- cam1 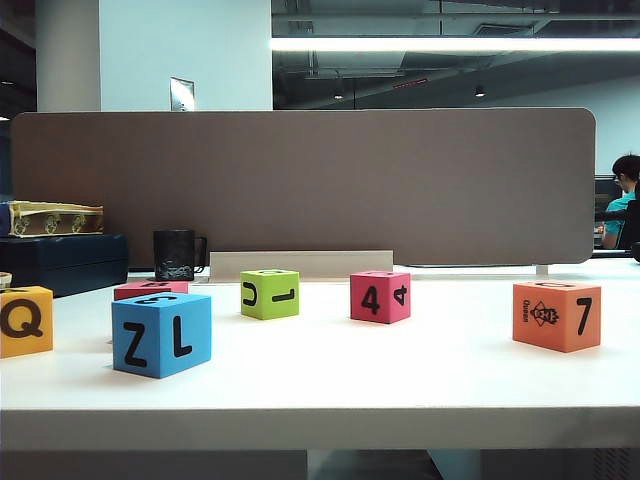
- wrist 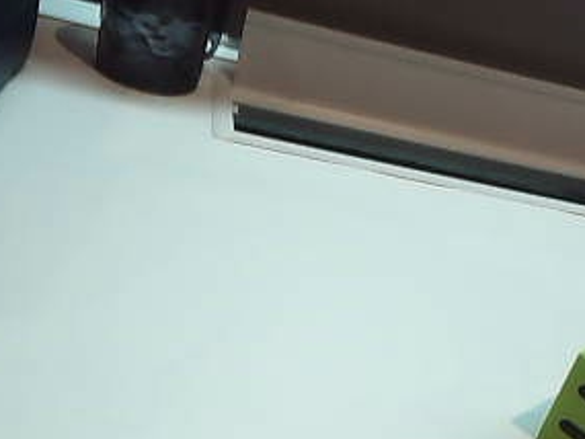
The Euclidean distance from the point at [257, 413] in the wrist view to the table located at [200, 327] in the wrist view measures 2.4 inches.
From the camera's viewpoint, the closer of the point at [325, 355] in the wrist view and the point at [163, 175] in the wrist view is the point at [325, 355] in the wrist view.
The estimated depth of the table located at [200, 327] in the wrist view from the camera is 16.9 inches.
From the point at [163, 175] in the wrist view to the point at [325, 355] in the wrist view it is 7.1 inches.
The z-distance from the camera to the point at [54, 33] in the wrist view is 28.2 inches.
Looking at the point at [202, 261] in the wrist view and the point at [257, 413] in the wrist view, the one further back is the point at [202, 261] in the wrist view.
